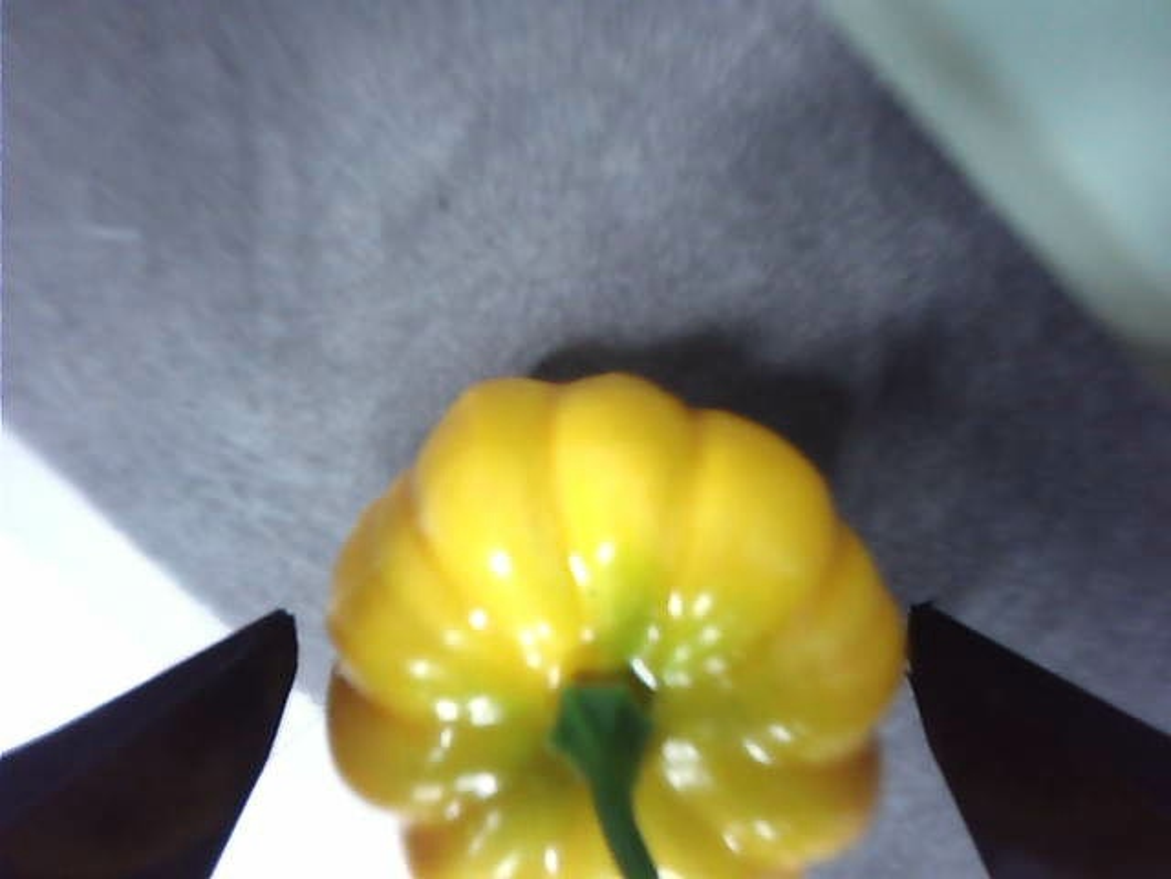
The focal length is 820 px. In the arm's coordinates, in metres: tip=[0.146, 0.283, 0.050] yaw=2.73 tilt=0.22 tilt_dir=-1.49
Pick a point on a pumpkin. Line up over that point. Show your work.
Pumpkin: pixel (613, 614)
Where the gripper would land: (606, 635)
Error right in the image ≈ 0.003 m
Error up in the image ≈ 0.014 m
Image right, in the arm's axes = (cos(yaw), sin(yaw)) = (cos(2.73), sin(2.73)) = (-0.916, 0.400)
Image up, in the arm's axes = (-sin(yaw), cos(yaw)) = (-0.400, -0.916)
Move = error right · image right + error up · image up = 0.003 · (-0.916, 0.400) + 0.014 · (-0.400, -0.916) = (-0.008, -0.012) m
New position = tip + move = (0.146, 0.283) + (-0.008, -0.012) = (0.138, 0.271) m
Distance to move = √((-0.008)² + (-0.012)²) = 0.014 m
Lined up to begin with (within 0.02 m)? 0.014 < 0.02, so yes
